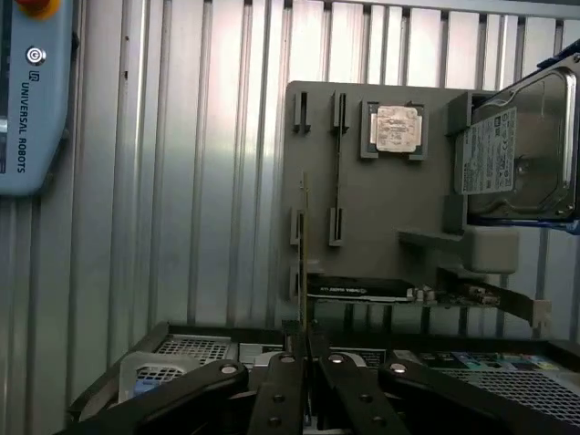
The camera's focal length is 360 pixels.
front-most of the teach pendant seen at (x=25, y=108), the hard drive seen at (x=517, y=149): hard drive
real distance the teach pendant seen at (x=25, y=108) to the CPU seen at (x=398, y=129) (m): 0.34
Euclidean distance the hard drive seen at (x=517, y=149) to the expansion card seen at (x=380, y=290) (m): 0.14
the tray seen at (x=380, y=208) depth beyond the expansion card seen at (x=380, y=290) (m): 0.07
